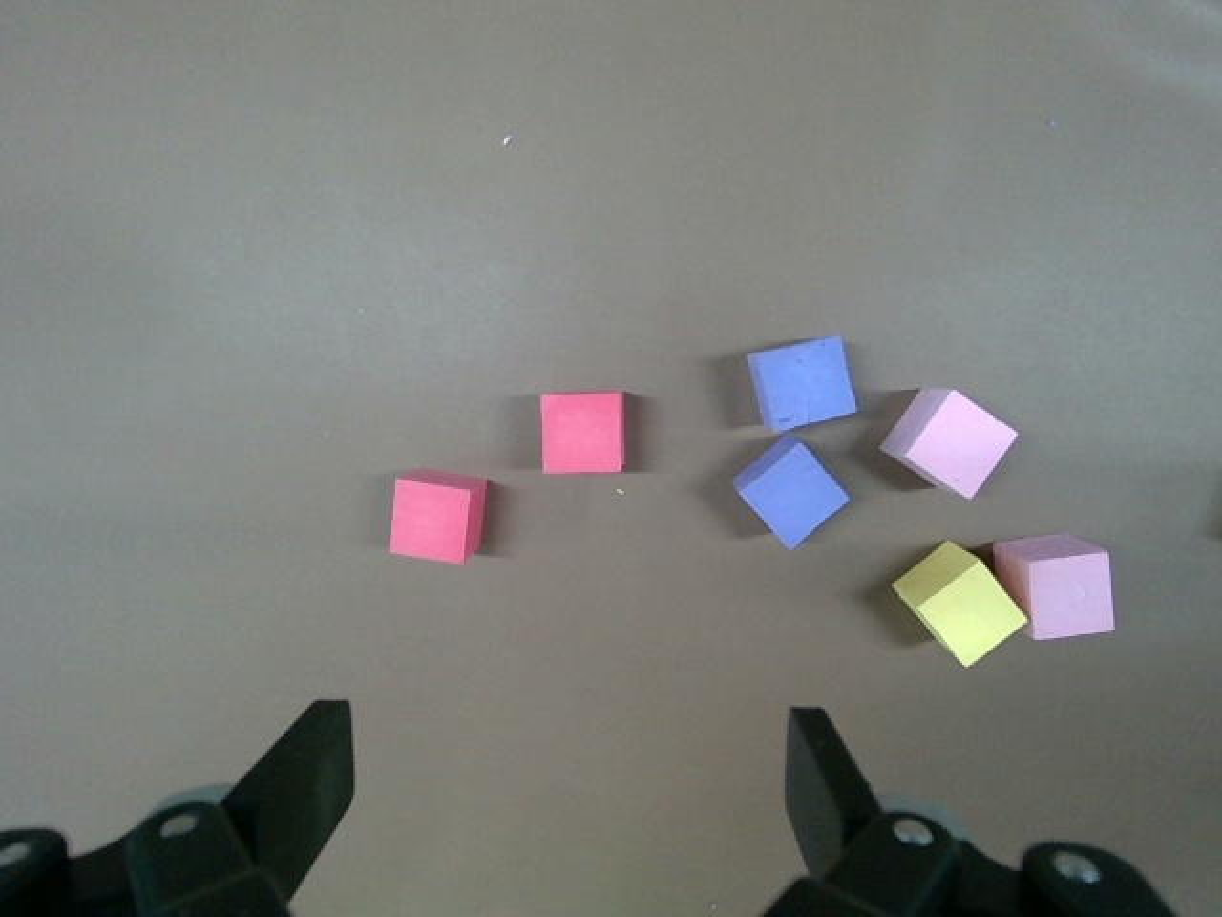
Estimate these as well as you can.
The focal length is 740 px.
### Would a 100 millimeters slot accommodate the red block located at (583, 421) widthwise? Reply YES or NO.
YES

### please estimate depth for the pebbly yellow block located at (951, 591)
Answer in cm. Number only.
55.8

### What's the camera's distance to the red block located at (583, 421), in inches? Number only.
21.8

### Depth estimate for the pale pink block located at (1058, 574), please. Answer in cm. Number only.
55.3

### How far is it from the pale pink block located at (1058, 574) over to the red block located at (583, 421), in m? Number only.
0.376

